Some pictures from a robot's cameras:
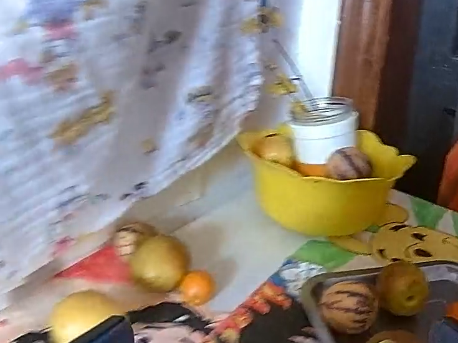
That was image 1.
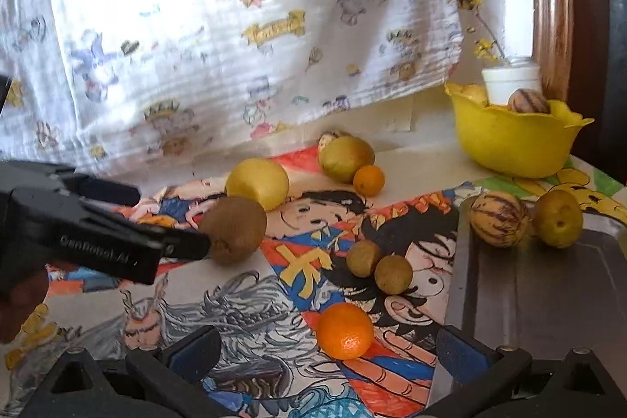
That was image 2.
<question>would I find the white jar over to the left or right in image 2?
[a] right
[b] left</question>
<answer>a</answer>
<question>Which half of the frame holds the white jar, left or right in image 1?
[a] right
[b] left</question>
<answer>a</answer>
